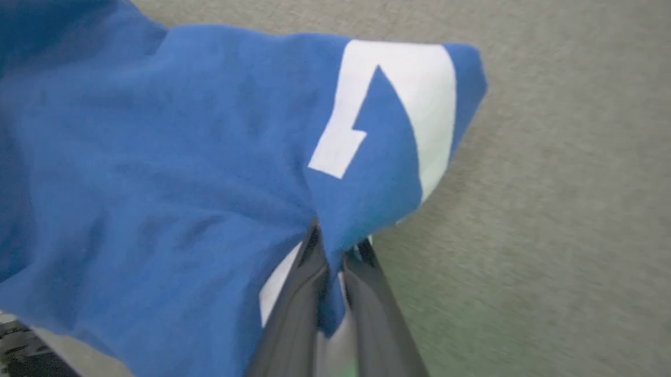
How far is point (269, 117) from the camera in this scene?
0.123 metres

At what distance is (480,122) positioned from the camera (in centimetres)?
13.8

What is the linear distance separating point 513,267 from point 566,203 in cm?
3.8

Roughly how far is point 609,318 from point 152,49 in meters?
0.242

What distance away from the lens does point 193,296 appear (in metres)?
0.108

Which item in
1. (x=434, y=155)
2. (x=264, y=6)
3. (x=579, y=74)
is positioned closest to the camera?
(x=434, y=155)

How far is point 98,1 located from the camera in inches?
6.03

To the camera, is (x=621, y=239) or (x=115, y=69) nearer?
(x=621, y=239)

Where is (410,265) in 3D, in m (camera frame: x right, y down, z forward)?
(0.032, 0.033, 0.121)

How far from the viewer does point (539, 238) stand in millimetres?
118

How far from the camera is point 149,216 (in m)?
0.119

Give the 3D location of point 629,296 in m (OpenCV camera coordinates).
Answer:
(0.120, 0.044, 0.107)

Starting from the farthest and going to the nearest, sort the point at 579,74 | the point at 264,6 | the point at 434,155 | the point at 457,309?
the point at 264,6 → the point at 579,74 → the point at 457,309 → the point at 434,155

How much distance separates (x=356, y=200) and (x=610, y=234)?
0.388 feet

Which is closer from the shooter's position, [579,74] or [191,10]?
[579,74]

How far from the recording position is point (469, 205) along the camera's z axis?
126 millimetres

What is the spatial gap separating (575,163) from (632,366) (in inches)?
3.40

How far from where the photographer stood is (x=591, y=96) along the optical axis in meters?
0.137

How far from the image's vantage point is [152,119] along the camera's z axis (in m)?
0.134

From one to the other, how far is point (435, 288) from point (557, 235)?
0.057 metres

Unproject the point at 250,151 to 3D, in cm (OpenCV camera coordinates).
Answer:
(-3.6, -1.5, 12.3)

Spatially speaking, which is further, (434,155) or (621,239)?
(621,239)

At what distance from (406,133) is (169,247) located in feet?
0.334
